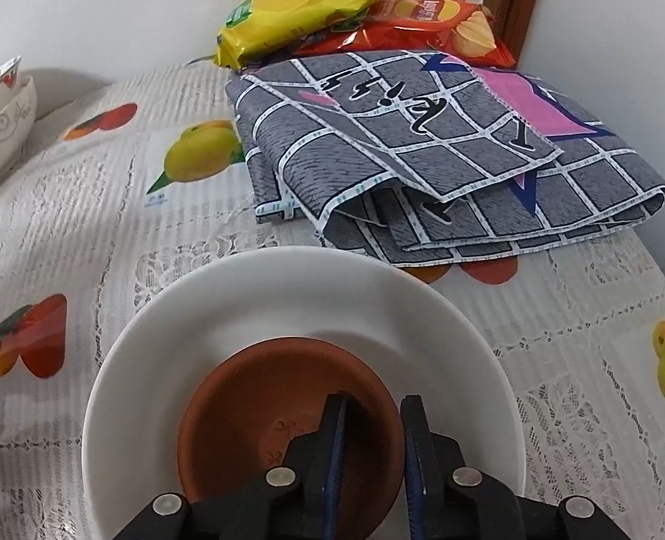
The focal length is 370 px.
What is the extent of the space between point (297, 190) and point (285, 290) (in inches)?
1.75

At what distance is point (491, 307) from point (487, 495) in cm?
11.8

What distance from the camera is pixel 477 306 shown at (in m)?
0.17

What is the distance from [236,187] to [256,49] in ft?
0.56

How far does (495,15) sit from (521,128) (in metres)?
0.34

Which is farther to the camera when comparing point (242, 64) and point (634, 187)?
point (242, 64)

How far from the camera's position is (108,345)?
0.16 meters

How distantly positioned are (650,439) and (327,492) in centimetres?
16.4

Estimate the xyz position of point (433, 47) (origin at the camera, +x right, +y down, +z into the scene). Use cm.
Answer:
(8.2, -20.0, 27.7)

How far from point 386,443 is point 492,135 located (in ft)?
0.65

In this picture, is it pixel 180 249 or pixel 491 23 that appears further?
pixel 491 23

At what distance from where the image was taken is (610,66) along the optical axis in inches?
11.09

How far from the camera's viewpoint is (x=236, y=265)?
11.3 cm

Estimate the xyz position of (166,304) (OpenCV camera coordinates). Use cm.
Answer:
(-5.2, 1.0, 10.6)

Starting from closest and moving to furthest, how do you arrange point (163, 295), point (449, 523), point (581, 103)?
point (449, 523), point (163, 295), point (581, 103)

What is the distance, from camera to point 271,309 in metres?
0.12

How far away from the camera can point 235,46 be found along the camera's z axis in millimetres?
289

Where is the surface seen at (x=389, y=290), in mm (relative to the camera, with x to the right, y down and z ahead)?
(17, 6, 111)

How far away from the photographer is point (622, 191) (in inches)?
6.82

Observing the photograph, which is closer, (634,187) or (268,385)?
(268,385)

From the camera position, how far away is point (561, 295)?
6.72 inches

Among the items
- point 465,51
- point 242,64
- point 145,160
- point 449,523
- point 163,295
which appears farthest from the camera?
point 242,64

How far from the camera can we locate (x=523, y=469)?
7.4cm
